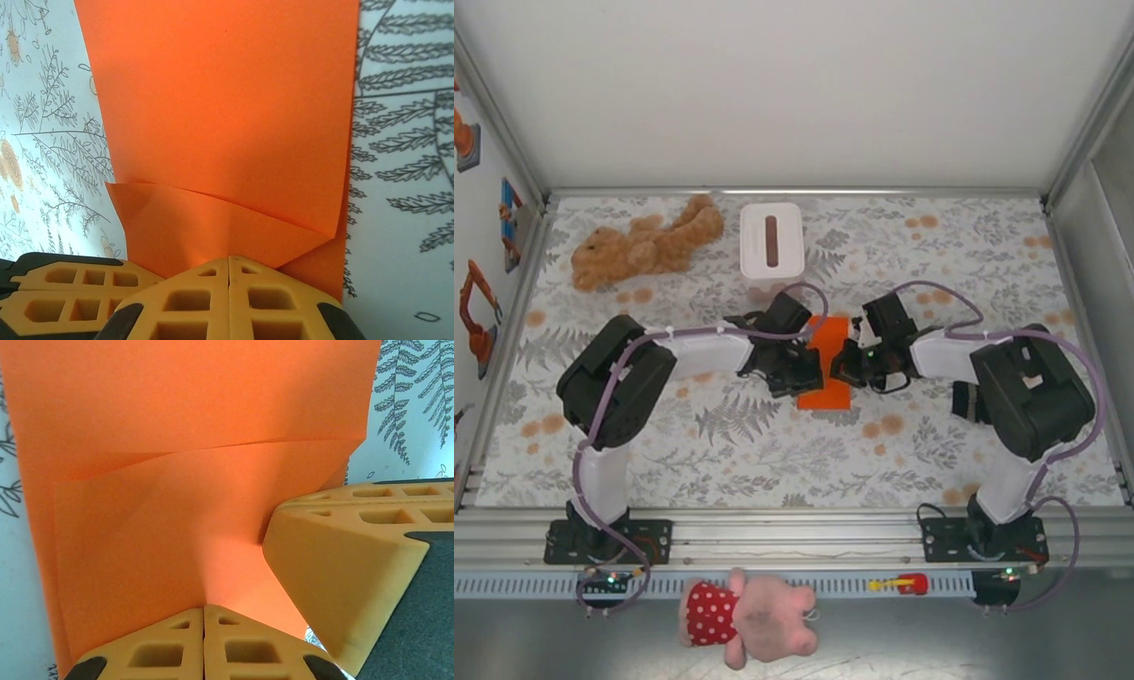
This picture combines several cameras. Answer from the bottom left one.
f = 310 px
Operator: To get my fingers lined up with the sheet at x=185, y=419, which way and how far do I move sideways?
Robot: left by 0.4 centimeters
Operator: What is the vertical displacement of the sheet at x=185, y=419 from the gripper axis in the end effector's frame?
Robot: up by 6.0 centimeters
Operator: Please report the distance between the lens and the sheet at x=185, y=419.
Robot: 6.5 centimeters
